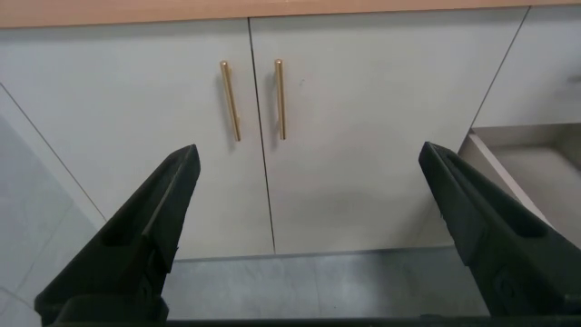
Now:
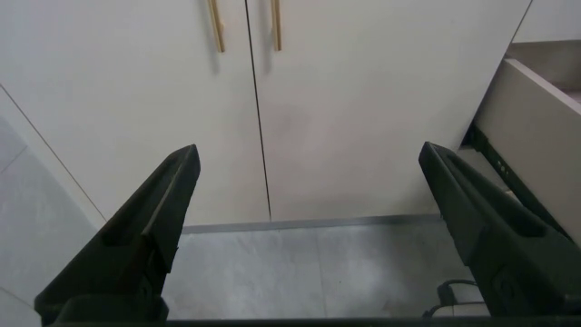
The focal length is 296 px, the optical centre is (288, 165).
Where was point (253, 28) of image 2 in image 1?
[263, 121]
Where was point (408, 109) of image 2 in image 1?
[391, 173]
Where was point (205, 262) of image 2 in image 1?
[217, 289]
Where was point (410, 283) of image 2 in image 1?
[396, 309]
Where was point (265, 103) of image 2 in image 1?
[272, 170]
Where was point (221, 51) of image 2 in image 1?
[238, 140]
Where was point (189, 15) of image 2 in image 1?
[213, 114]
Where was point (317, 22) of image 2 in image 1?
[314, 117]
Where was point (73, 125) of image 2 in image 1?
[113, 186]
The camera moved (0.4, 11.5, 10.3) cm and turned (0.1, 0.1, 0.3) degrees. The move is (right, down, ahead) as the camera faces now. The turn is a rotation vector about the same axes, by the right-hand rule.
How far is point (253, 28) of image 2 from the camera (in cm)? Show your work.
Match in image 1: (263, 121)
Lens distortion: small
With the camera's turn undone = (263, 121) rotated by (-0.1, -0.1, -0.3) degrees = (262, 122)
Disparity in y = 122 - 28 = 94 px
Pixels from centre = 122 - 165 = -43 px
Depth = (focal length · move down - pixels from centre · move ahead) / disparity = (296 · 11.5 - (-43) · 10.3) / 94 = (3404 - (-442.9)) / 94 = 3846.9 / 94 = 40.9 cm
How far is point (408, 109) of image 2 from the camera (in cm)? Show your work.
Match in image 1: (391, 173)
Lens distortion: small
With the camera's turn undone = (391, 173) rotated by (-0.1, -0.1, -0.3) degrees = (390, 173)
Disparity in y = 173 - 109 = 64 px
Pixels from centre = 173 - 165 = 8 px
Depth = (focal length · move down - pixels from centre · move ahead) / disparity = (296 · 11.5 - 8 · 10.3) / 64 = (3404 - 82.4) / 64 = 3321.6 / 64 = 51.9 cm
